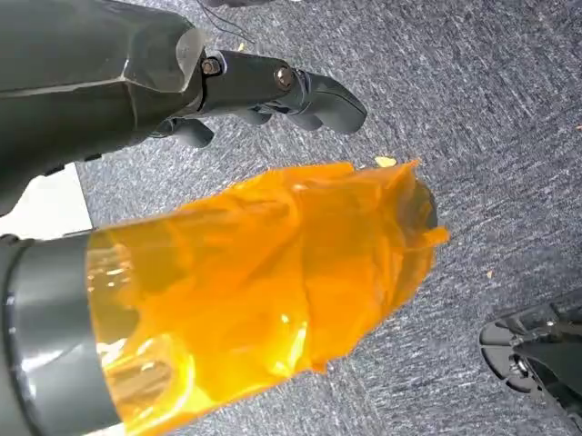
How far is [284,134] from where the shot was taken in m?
0.745

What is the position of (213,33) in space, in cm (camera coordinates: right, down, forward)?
(-17.5, -41.4, 85.8)

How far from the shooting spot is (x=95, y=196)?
1268 mm

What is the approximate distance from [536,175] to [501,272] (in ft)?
0.425

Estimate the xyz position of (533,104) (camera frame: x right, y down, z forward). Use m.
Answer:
(0.296, -0.140, 0.499)

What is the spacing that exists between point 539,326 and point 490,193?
174 mm

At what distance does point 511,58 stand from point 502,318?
33.4cm

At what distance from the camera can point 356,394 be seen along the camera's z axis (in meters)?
0.677

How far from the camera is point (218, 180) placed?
87.2 cm

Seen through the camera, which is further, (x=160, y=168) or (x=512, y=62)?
(x=160, y=168)

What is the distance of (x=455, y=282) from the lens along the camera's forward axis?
56.8cm

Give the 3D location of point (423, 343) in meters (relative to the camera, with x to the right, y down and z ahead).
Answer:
(0.198, 0.190, 0.601)

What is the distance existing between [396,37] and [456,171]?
0.737ft

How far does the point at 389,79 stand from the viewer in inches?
24.09

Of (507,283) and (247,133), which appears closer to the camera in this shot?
(507,283)

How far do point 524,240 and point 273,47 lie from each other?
54.0cm

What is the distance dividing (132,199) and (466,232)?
2.984ft

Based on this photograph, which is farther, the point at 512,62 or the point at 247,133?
the point at 247,133

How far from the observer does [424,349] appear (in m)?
0.601

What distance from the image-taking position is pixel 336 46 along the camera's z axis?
0.668 m

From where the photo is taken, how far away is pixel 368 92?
0.635m
